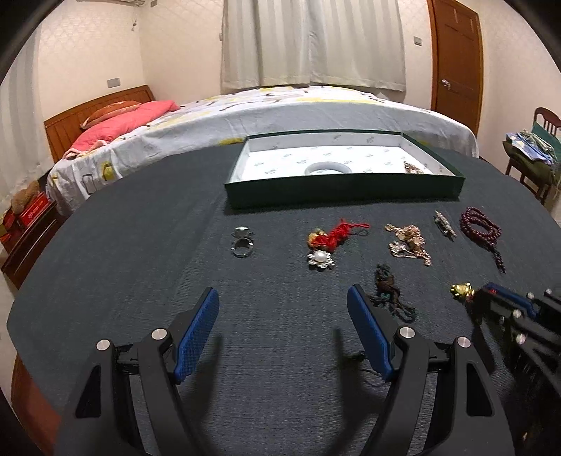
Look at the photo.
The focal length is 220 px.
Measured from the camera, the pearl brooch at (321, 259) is 17.4 cm away.
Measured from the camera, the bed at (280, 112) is 53.1 cm away.
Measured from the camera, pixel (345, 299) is 15.0 cm away.
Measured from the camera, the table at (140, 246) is 21.8 cm away.
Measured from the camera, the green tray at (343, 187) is 23.2 cm away.
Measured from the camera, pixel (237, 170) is 29.3 cm away.
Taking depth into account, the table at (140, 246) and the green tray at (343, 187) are 25.0 cm apart.
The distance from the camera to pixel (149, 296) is 16.1 cm.
